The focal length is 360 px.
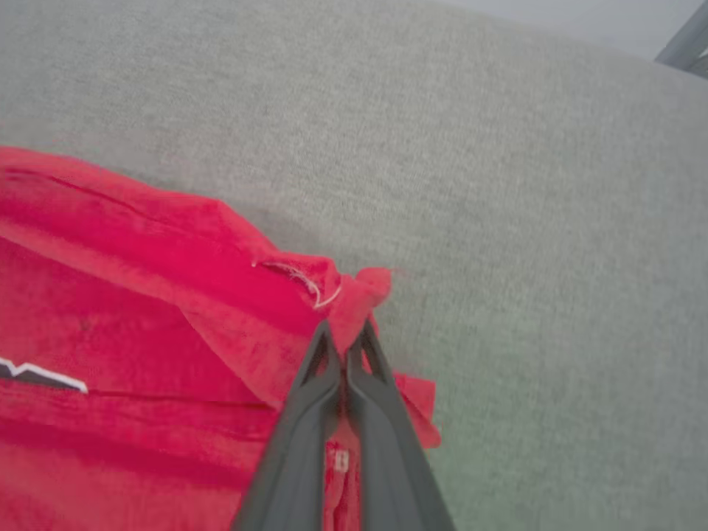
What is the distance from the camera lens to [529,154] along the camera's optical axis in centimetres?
20.8

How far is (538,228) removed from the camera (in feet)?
0.629

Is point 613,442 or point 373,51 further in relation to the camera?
point 373,51

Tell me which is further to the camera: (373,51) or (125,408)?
(373,51)

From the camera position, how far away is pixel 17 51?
21.4 cm

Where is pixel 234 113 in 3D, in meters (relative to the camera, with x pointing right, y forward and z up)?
(-0.068, 0.202, 0.086)

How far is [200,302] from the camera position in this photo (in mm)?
158

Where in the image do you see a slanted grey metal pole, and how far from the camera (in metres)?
[700, 30], 0.365 metres

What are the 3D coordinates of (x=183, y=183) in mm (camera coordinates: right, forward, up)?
(-89, 185, 43)

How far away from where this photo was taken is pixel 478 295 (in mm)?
177

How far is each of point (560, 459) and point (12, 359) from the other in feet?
0.797

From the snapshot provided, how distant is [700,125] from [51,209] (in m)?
0.376

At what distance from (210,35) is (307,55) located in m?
0.066

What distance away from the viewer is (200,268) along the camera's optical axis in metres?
0.162

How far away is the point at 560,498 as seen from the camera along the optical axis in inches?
6.03

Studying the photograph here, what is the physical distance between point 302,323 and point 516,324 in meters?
0.100

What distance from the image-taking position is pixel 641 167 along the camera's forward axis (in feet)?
0.699

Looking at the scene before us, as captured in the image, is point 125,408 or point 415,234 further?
point 415,234
